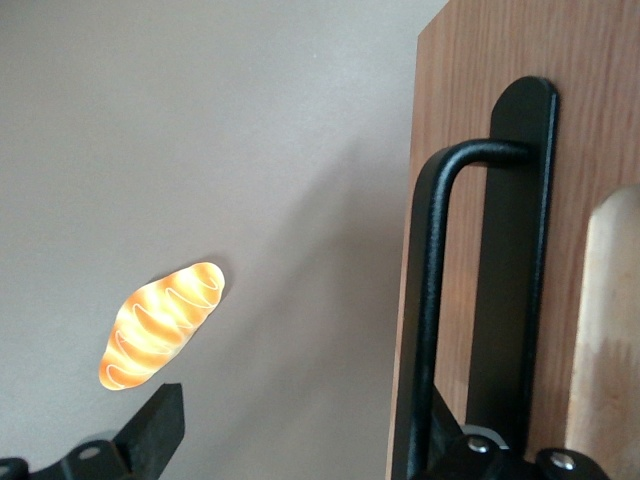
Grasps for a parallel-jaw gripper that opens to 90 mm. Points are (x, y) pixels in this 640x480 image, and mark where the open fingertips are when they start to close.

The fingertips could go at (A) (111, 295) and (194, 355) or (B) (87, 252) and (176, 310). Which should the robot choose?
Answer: A

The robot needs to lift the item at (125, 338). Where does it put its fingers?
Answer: [[120, 290], [199, 345]]

